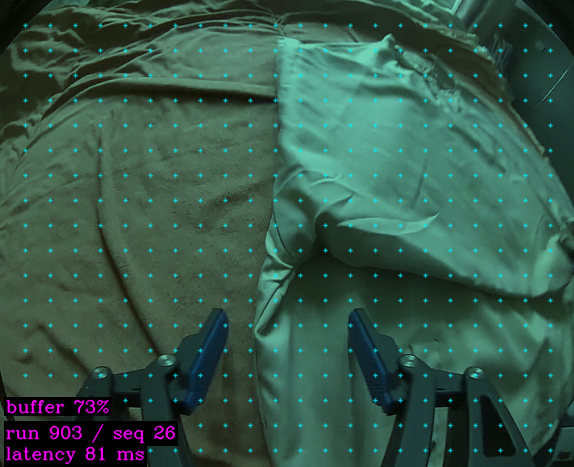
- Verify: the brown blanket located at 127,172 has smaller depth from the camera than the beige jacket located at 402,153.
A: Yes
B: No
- A
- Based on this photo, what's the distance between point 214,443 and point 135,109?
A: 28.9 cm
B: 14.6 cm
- A
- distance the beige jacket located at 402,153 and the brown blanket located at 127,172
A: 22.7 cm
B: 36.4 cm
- A
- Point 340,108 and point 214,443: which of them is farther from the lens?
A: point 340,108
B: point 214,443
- A
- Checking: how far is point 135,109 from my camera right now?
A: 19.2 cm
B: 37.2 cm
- A
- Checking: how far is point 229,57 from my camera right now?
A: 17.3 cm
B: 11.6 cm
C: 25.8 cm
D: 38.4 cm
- C
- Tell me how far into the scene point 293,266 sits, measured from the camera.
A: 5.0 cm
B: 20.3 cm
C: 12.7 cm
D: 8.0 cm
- C
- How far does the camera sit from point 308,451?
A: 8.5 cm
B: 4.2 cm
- A
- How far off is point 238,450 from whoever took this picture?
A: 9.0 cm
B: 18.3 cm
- A
